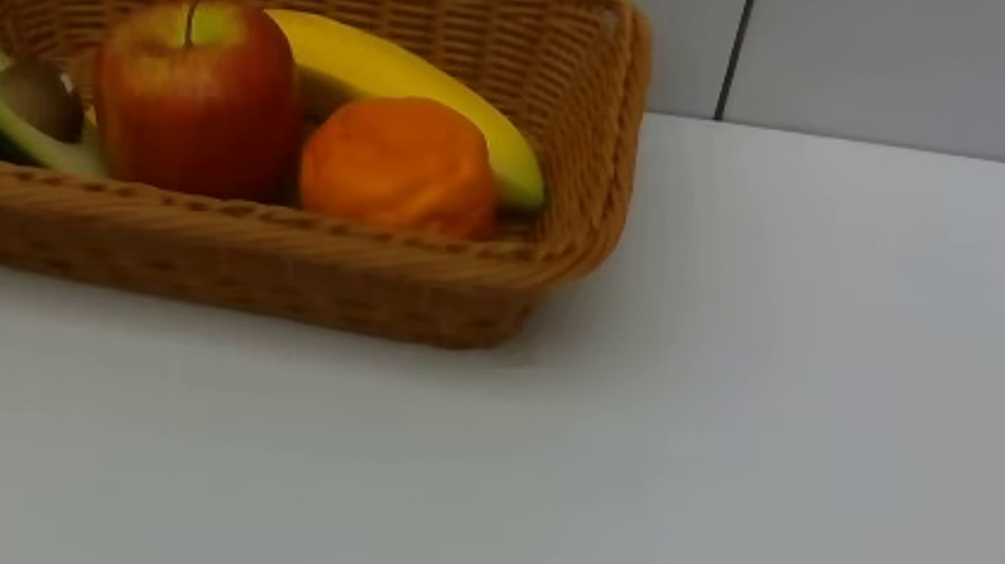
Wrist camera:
Edge to edge, how wide is the orange?
[1] 7.1 cm
[2] 14.5 cm
=> [1]
